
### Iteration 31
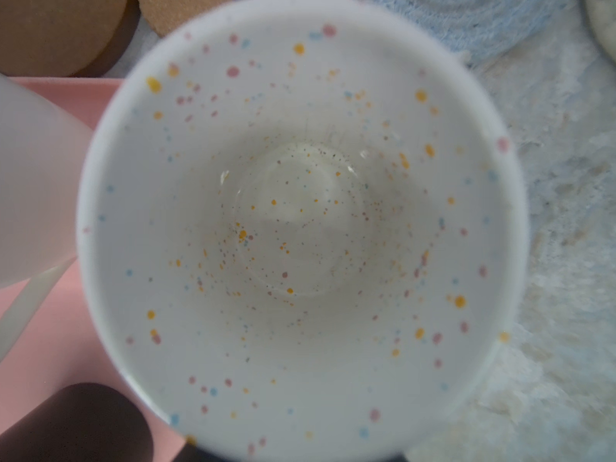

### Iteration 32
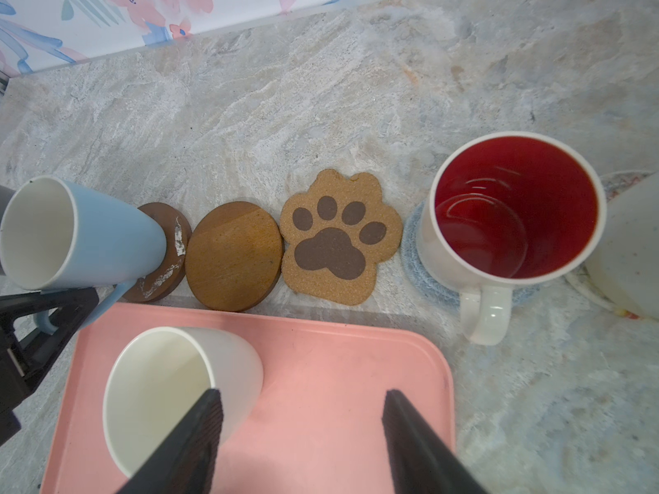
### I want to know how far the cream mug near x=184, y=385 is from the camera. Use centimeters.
22.3

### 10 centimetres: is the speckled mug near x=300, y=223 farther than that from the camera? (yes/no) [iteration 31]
Yes

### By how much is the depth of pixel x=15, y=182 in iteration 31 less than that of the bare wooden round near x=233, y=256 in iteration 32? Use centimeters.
19.8

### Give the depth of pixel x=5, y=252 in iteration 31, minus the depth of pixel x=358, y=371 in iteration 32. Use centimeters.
-15.9

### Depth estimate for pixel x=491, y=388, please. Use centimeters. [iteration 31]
15.9

